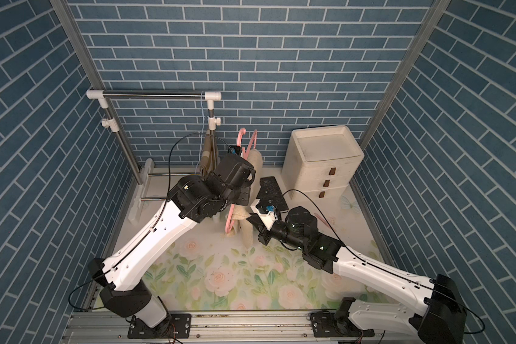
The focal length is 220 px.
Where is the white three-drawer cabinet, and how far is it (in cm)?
(319, 163), 90.9 cm
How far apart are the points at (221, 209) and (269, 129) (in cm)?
71.9
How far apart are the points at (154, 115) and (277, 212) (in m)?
0.736
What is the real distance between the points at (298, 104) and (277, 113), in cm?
9.7
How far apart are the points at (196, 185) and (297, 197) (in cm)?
72.9
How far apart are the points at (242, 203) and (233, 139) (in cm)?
63.3
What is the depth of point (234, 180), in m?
0.458
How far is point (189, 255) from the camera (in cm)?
91.4
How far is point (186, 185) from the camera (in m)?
0.420
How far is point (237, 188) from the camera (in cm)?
46.9
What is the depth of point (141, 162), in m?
1.241
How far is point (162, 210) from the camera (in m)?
0.414
